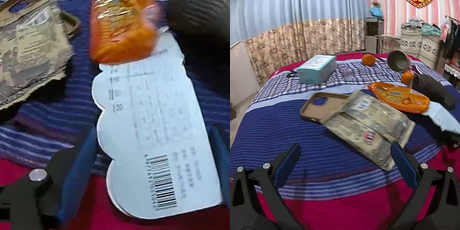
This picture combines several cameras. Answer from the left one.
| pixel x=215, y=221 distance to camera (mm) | 110 |
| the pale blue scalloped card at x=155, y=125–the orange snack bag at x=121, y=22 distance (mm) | 89 |
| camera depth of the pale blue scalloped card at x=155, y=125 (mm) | 122 |
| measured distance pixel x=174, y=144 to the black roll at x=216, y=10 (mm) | 87 |
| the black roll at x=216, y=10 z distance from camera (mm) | 132 |
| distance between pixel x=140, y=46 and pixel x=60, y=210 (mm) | 114 |
